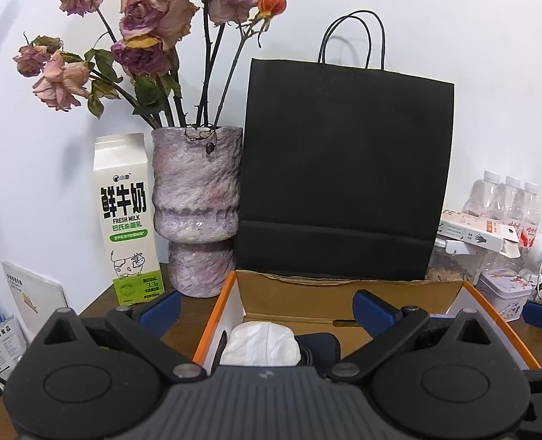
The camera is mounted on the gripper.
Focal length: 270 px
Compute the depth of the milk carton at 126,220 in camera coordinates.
0.304m.
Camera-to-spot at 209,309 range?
0.352m.
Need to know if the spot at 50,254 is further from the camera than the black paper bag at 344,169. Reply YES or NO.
YES.
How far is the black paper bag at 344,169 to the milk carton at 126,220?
0.273m.
